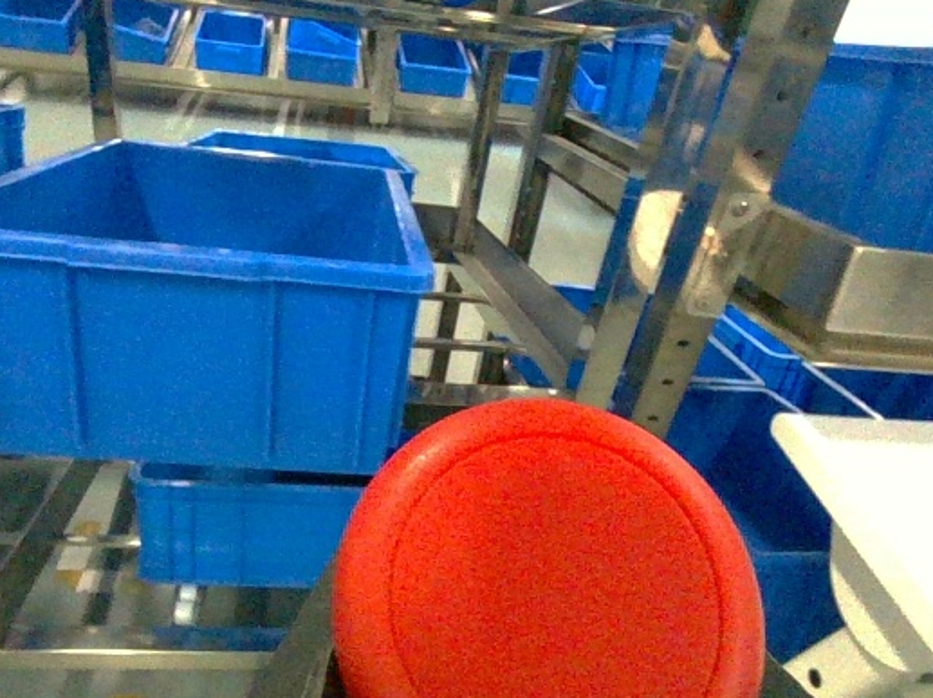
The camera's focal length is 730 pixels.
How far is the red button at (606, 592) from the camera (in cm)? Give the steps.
True size ≈ 3.9 cm
Edge pixels: (332, 592), (758, 592)
Size in the image = 758 - 332 = 426 px
Distance = focal length · true size / size in the image = 730 · 3.9 / 426 = 6.7 cm
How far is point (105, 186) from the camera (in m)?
0.826
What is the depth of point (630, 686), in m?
0.062
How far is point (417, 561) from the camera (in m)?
0.065
